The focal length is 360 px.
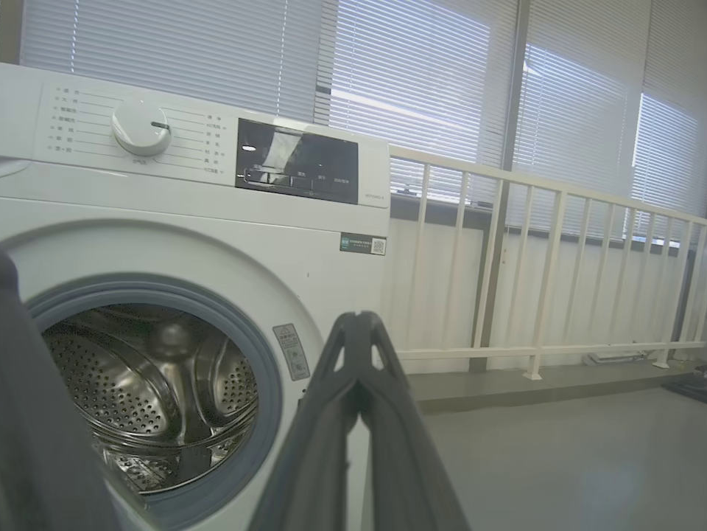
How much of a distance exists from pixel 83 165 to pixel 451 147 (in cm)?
139.5

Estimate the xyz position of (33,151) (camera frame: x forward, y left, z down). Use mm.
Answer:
(356, 314, -112)

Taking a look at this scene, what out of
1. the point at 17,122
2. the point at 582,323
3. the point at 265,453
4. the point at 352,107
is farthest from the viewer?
the point at 582,323

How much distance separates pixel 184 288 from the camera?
41.6 cm

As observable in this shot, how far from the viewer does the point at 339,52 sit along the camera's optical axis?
1.328 m

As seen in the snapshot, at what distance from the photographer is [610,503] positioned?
98.7 cm

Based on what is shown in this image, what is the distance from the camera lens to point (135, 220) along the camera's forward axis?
386 millimetres

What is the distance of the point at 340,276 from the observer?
47.4 cm

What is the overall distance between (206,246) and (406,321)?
1.163m

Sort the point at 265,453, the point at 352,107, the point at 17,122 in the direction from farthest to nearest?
the point at 352,107 > the point at 265,453 > the point at 17,122

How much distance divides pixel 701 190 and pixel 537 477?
2.180 m

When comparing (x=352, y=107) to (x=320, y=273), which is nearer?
(x=320, y=273)

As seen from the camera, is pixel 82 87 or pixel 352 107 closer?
pixel 82 87

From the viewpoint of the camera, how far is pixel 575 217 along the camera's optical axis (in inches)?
66.66

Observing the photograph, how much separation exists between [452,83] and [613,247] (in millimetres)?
1198

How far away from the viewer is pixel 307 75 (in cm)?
129.8

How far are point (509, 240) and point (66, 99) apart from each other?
61.70 inches

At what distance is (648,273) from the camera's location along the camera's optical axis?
193.3cm

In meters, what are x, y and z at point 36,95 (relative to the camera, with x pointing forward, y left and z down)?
(0.355, 0.314, -0.168)

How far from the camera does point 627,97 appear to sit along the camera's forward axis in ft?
6.000

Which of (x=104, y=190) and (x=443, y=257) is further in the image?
(x=443, y=257)

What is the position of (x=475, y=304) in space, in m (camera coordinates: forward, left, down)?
(1.588, -0.539, 0.173)

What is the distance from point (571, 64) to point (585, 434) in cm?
168.2
